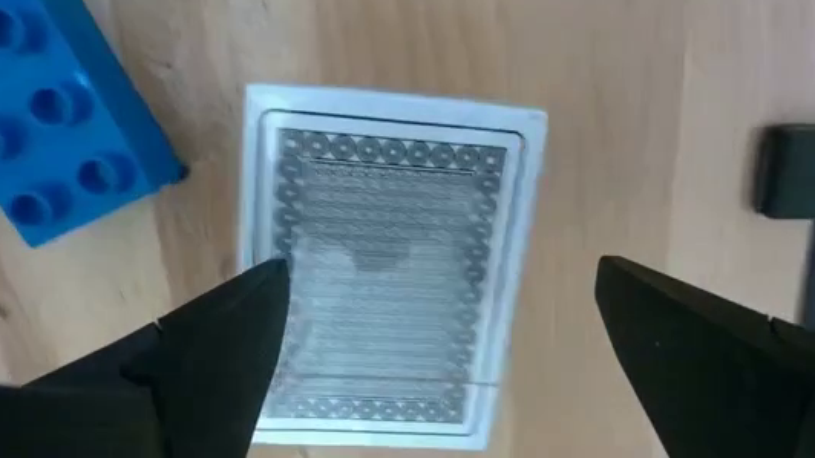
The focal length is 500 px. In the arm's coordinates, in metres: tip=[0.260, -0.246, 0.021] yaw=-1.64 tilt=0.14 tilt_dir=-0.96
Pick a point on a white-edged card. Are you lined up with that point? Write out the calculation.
White-edged card: pixel (382, 274)
Where the gripper would land: (438, 272)
Error right in the image ≈ -0.012 m
Error up in the image ≈ -0.001 m
Image right, in the arm's axes = (cos(yaw), sin(yaw)) = (cos(-1.64), sin(-1.64)) = (-0.069, -0.998)
Image up, in the arm's axes = (-sin(yaw), cos(yaw)) = (0.998, -0.069)
Move = error right · image right + error up · image up = -0.012 · (-0.069, -0.998) + (-0.001) · (0.998, -0.069) = (0.000, 0.012) m
Goal = tip + move = (0.260, -0.246) + (0.000, 0.012) = (0.260, -0.234) m
Length of the move = √(0.000² + 0.012²) = 0.012 m
Lined up (within 0.02 m)? 0.012 < 0.02, so yes
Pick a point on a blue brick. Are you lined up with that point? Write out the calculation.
Blue brick: pixel (16, 89)
Where the gripper would land: (438, 272)
Error right in the image ≈ -0.088 m
Error up in the image ≈ 0.040 m
Image right, in the arm's axes = (cos(yaw), sin(yaw)) = (cos(-1.64), sin(-1.64)) = (-0.069, -0.998)
Image up, in the arm's axes = (-sin(yaw), cos(yaw)) = (0.998, -0.069)
Move = error right · image right + error up · image up = -0.088 · (-0.069, -0.998) + 0.040 · (0.998, -0.069) = (0.046, 0.085) m
Goal = tip + move = (0.260, -0.246) + (0.046, 0.085) = (0.306, -0.161) m
Length of the move = √(0.046² + 0.085²) = 0.097 m
Lined up (within 0.02 m)? 0.097 ≥ 0.02, so no
